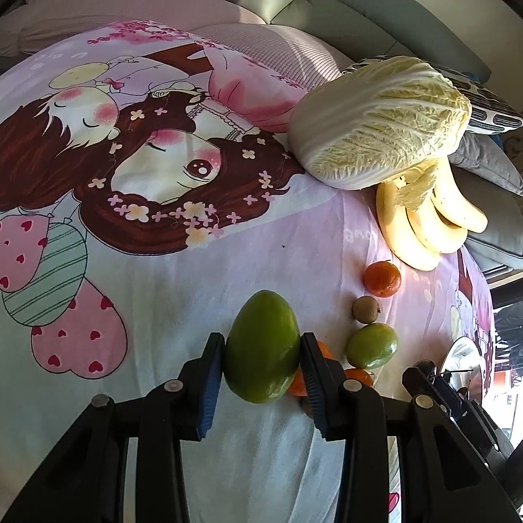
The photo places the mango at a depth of 10.4 centimeters.
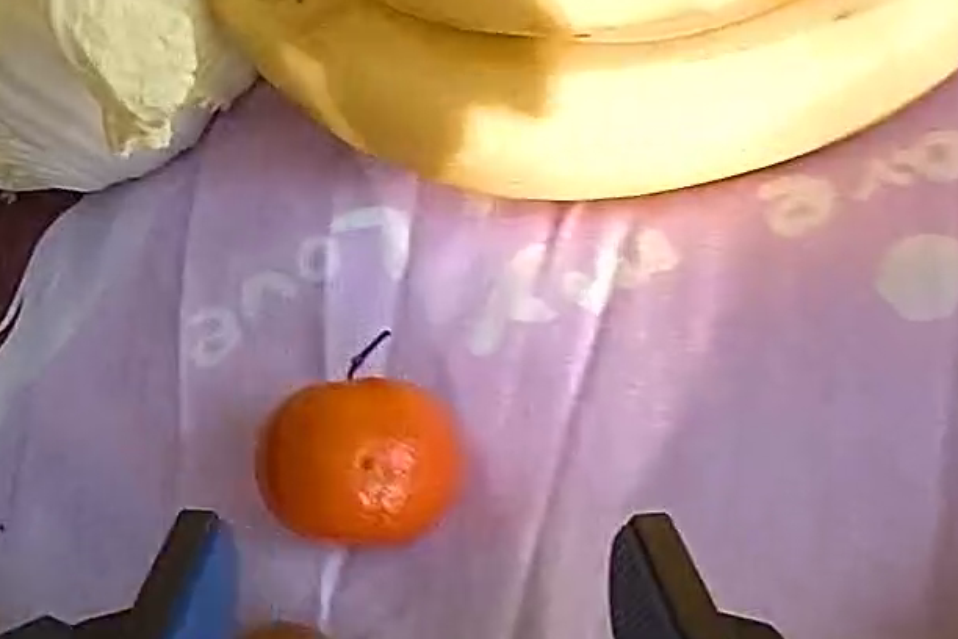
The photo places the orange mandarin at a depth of 16.5 centimeters.
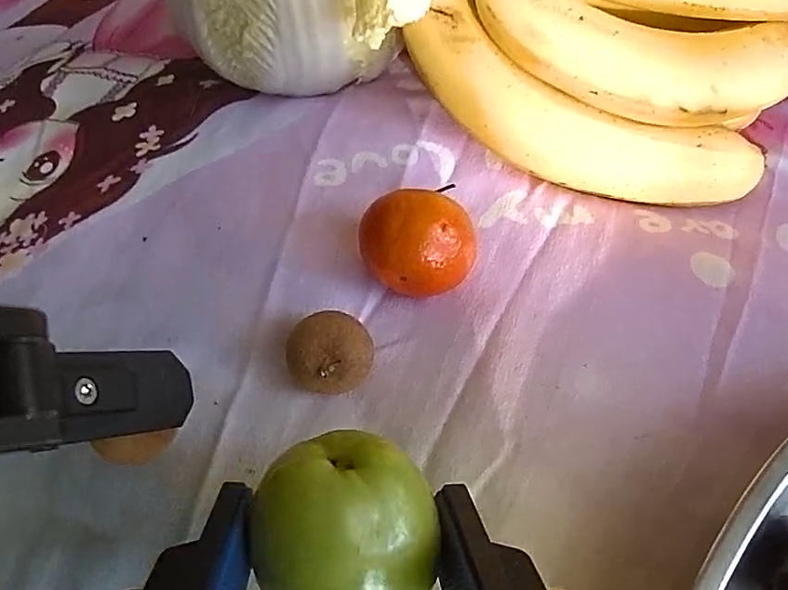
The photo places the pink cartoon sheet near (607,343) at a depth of 17.2 centimeters.
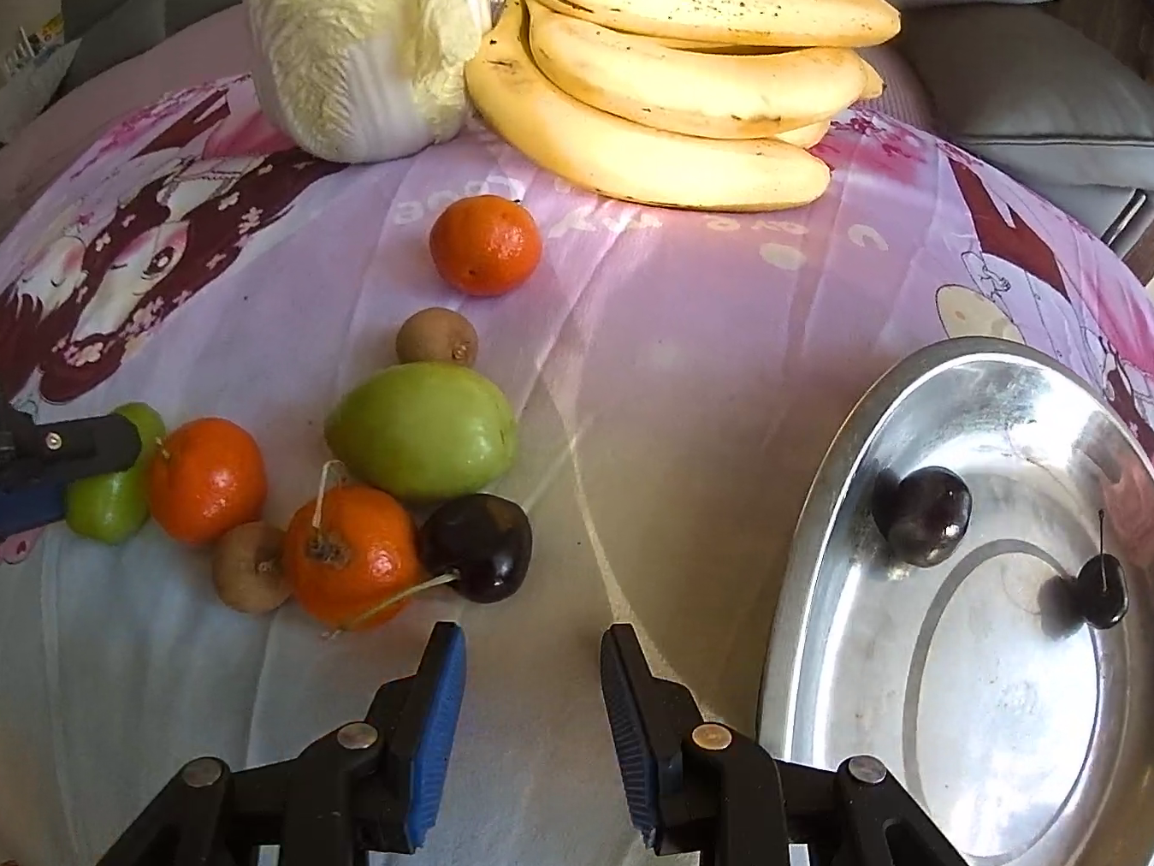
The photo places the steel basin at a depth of 9.9 centimeters.
